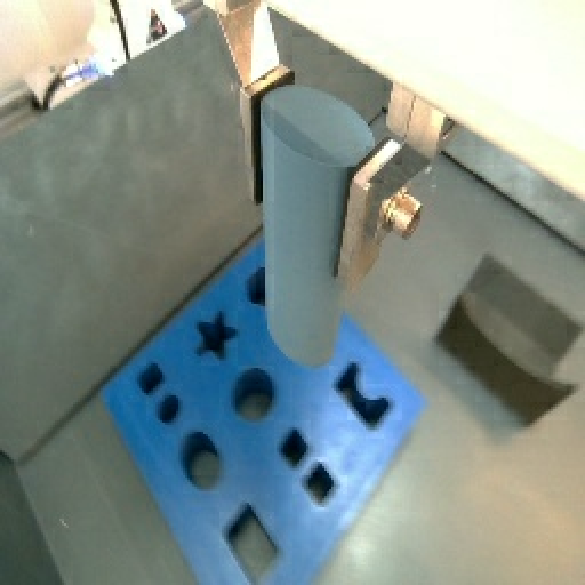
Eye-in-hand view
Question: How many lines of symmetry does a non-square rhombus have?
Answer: It has two, one along each diagonal.

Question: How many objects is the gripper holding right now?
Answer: It's holding one object.

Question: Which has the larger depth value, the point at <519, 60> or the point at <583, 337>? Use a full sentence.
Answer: Of the two, the point at <519, 60> and the point at <583, 337>, the farther is the point at <583, 337>.

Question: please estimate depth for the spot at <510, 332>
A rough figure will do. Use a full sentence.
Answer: The range from the camera to the spot at <510, 332> is 43 cm.

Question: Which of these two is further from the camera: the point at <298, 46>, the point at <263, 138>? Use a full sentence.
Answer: Ranking the point at <298, 46> and the point at <263, 138> by depth, the farther comes out as the point at <298, 46>.

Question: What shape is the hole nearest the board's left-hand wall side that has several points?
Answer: a five-pointed star

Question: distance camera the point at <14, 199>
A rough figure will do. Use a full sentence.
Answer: The z-distance from the camera to the point at <14, 199> is 36 cm.

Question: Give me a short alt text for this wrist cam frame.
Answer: Gripper holding a peg above a blue board

